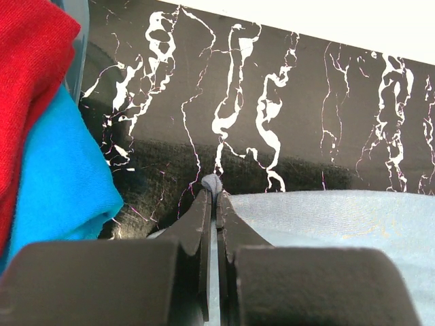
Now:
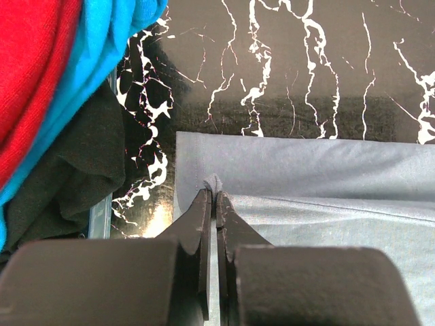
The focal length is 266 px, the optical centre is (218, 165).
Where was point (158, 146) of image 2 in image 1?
hidden
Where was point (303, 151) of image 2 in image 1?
hidden
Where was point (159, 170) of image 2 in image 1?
hidden
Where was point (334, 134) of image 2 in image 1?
hidden
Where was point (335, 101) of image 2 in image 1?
hidden
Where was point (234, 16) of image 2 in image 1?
[199, 157]
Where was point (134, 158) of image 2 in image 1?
hidden
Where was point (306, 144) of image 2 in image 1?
hidden
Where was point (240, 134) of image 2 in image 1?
hidden
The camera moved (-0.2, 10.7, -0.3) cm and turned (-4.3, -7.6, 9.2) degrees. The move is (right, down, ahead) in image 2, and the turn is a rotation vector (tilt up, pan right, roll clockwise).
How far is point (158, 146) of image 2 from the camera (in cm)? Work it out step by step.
Match in image 1: hidden, so can't triangulate
Estimated depth ~ 22.6 cm
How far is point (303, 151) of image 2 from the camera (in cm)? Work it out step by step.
Match in image 1: hidden, so can't triangulate
Estimated depth ~ 23.6 cm
